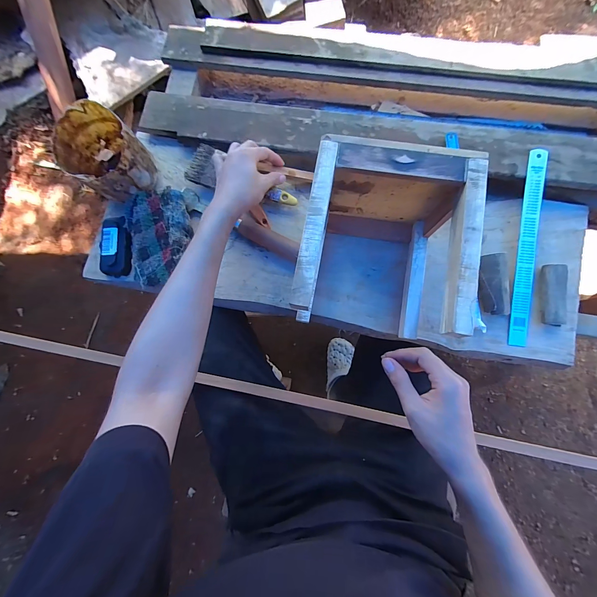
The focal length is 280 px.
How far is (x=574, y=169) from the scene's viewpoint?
46.5 cm

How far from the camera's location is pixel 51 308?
49.37 inches

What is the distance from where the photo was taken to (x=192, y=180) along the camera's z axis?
1.676 feet

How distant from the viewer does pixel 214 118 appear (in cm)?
52.0

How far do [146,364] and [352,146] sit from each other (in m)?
0.336

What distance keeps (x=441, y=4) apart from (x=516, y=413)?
1829 mm

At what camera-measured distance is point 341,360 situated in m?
1.044

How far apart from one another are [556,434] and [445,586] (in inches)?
39.62

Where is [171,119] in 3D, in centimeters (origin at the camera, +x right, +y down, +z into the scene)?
(-23.4, -33.0, 52.5)

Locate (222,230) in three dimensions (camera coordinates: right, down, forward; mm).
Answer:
(-105, -93, 388)

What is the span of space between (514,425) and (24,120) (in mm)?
2416

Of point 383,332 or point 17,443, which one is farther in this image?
point 17,443

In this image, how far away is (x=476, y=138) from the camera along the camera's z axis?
489 millimetres

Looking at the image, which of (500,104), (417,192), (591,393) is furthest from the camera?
(591,393)

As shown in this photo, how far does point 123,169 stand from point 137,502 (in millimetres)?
454

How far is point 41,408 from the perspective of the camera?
114.1 centimetres

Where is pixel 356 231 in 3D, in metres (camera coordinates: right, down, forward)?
(0.102, -0.117, 0.499)

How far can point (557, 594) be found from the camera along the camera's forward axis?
92.0cm

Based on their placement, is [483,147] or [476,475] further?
[483,147]

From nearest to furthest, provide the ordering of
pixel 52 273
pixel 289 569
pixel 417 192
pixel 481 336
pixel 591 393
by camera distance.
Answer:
pixel 289 569
pixel 417 192
pixel 481 336
pixel 591 393
pixel 52 273

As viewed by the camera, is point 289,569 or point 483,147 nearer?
point 289,569

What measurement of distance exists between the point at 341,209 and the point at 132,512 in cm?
46.0

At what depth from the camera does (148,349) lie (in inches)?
12.53
